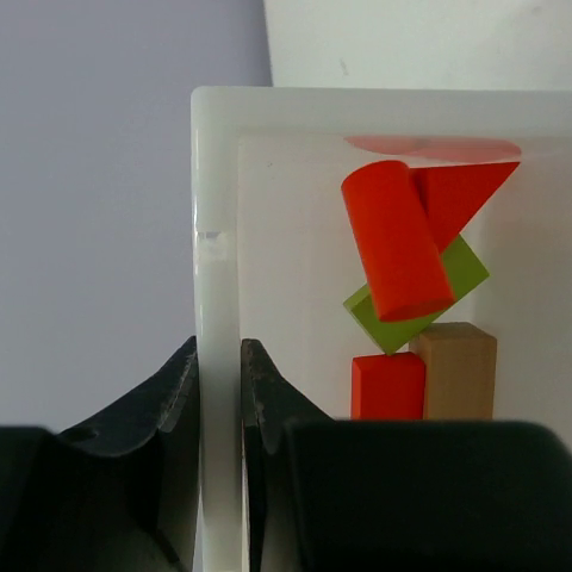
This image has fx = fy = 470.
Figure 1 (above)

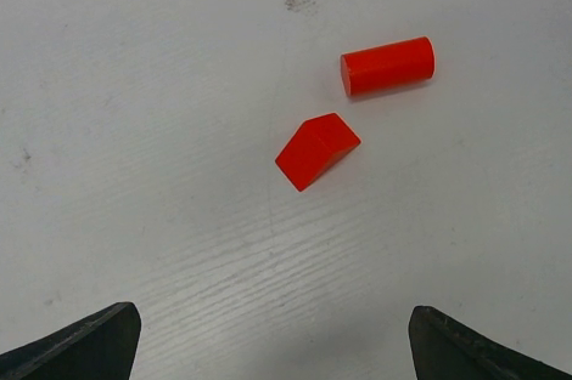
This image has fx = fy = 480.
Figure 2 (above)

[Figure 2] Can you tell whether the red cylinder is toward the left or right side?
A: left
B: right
B
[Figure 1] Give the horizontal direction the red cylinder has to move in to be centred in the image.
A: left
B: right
A
